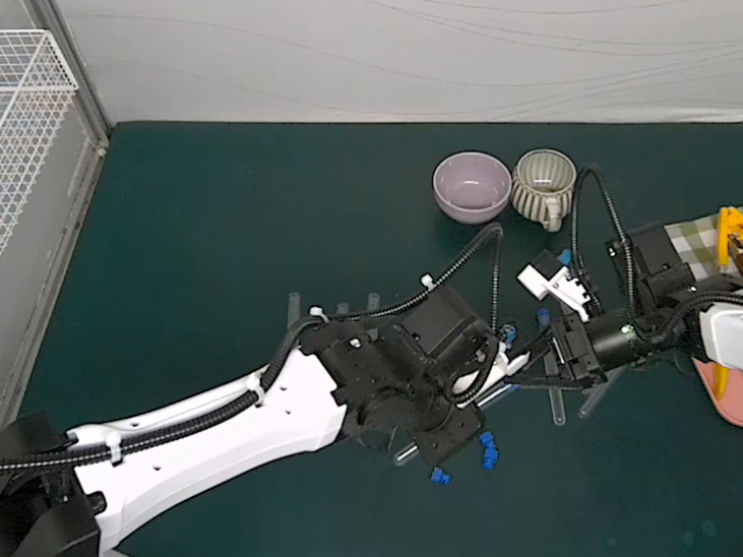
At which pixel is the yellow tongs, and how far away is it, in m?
(730, 223), 1.067 m
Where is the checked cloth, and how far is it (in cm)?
(699, 236), 108.3 cm
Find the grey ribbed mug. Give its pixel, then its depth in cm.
(544, 180), 107.0 cm
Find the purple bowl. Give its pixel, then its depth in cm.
(472, 188), 112.0 cm
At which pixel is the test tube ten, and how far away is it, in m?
(594, 391), 0.928 m
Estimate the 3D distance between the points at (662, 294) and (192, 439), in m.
0.470
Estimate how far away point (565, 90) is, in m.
1.233
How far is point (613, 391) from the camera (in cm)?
93.4
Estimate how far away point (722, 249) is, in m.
1.047
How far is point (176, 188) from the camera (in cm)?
111.1
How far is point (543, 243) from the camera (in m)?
1.097
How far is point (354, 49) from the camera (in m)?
1.155
